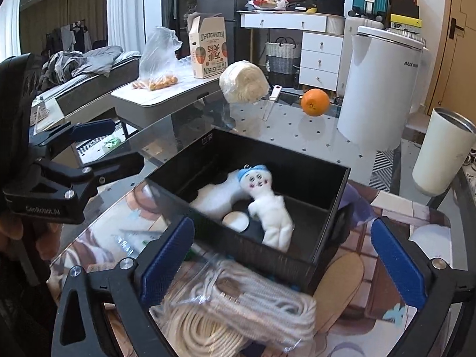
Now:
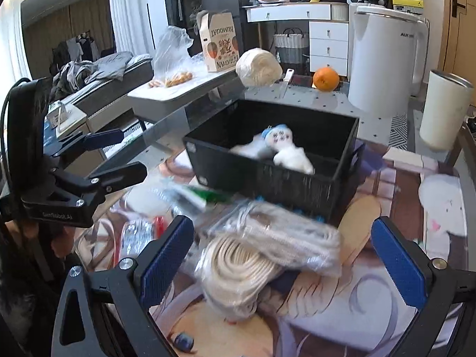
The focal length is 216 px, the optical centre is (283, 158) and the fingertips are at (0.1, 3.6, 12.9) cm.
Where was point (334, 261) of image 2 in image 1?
[306, 341]
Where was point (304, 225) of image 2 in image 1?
[277, 297]
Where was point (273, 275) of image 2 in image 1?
[241, 346]
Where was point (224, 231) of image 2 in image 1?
[188, 303]
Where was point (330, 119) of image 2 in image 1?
[315, 166]
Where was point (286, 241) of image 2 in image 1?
[256, 319]
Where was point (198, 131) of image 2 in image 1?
[166, 167]
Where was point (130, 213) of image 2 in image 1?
[95, 248]
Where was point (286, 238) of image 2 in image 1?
[255, 316]
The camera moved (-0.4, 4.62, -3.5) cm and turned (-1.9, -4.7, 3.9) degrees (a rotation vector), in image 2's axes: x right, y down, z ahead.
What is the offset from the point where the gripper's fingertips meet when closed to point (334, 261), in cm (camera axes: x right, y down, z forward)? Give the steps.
Same point in image 1: (306, 341)
Lens distortion: too large to triangulate
Depth by eye ≈ 14.8 cm
Right of the camera ≈ 3.9 cm
Down from the camera ≈ 7.8 cm
From the fingertips = (right, down, depth) − fingertips = (3.9, 7.8, 14.8) − (0.1, 3.6, 12.9) = (3.8, 4.2, 1.9) cm
Between the fingers? no
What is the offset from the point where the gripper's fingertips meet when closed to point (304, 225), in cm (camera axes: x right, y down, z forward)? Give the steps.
Same point in image 1: (277, 297)
Lens distortion: too large to triangulate
Depth by eye ≈ 18.3 cm
Right of the camera ≈ 1.9 cm
Down from the camera ≈ 5.8 cm
From the fingertips = (right, down, depth) − fingertips = (1.9, 5.8, 18.3) − (0.1, 3.6, 12.9) = (1.8, 2.2, 5.4) cm
Between the fingers? no
